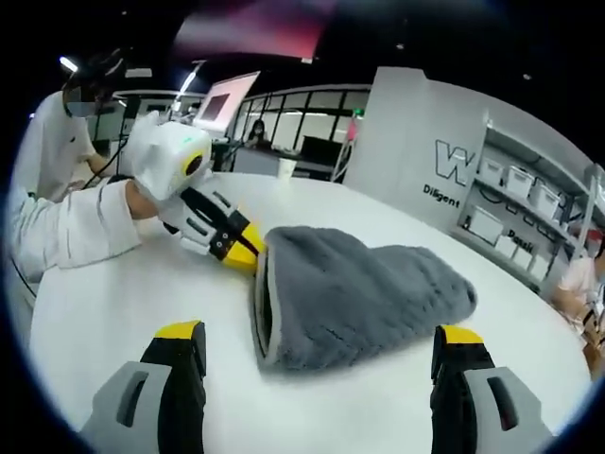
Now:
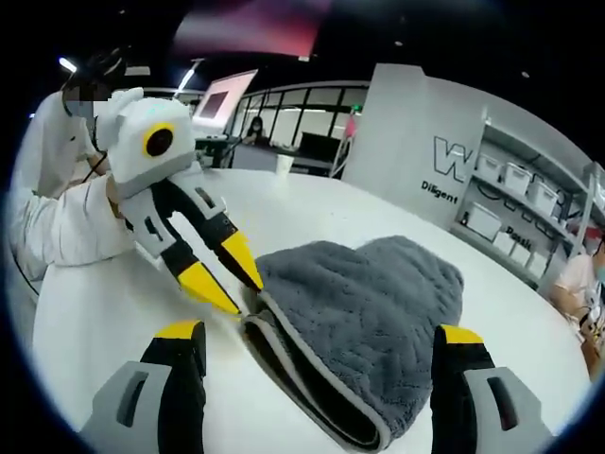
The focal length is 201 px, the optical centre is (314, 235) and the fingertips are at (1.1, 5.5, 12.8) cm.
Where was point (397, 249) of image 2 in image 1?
[401, 255]
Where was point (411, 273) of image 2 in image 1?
[414, 274]
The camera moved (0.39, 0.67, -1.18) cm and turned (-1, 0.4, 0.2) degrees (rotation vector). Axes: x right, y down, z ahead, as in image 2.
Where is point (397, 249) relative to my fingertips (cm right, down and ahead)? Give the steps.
Same point in image 1: (401, 255)
Lens distortion: small
Corrected for the turn = (401, 255) rotated by (1, -0.4, -0.2) degrees = (399, 251)
Parallax in x = 399 - 397 = 2 px, too small to triangulate
Depth ~ 33.2 cm
Right of the camera ~ 14.7 cm
Down from the camera ~ 2.4 cm
From the fingertips = (right, down, depth) - fingertips = (14.7, 2.4, 33.2) - (1.1, 5.5, 12.8) = (13.6, -3.1, 20.4) cm
Between the fingers? no
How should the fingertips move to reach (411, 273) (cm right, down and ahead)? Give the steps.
Same point in image 1: (414, 274)
Lens distortion: small
Corrected for the turn = (414, 274) rotated by (1, -0.4, -0.2) degrees = (412, 270)
Parallax in y = 270 - 273 = -3 px, too small to triangulate
Depth ~ 26.1 cm
Right of the camera ~ 14.0 cm
Down from the camera ~ 5.5 cm
From the fingertips = (right, down, depth) - fingertips = (14.0, 5.5, 26.1) - (1.1, 5.5, 12.8) = (12.9, 0.0, 13.3) cm
Between the fingers? no
